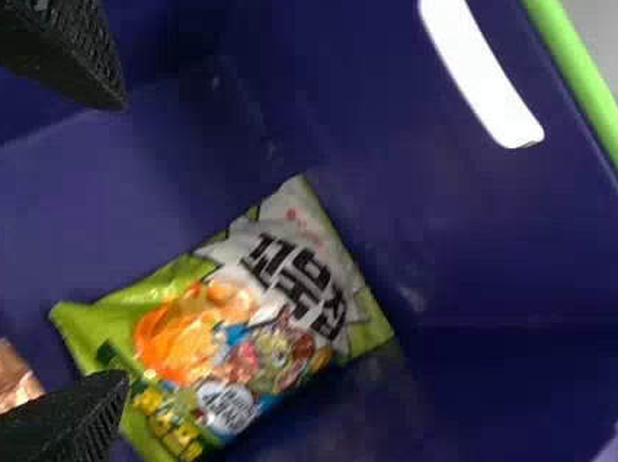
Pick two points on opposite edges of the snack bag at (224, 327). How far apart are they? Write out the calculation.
Actual size ≈ 14.3 cm
Edges: (182, 257), (272, 408)
Size in pixels = √((272 - 182)² + (408 - 257)²) = 176 px
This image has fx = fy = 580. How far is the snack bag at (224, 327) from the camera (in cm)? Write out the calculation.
Distance = focal length · actual size / size in pixels = 580 · 14.3 / 176 = 47.1 cm
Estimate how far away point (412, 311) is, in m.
0.490
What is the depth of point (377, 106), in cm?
40.0
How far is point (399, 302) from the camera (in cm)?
49.9
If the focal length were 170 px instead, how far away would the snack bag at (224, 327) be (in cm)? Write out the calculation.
Distance = focal length · actual size / size in pixels = 170 · 14.3 / 176 = 13.8 cm
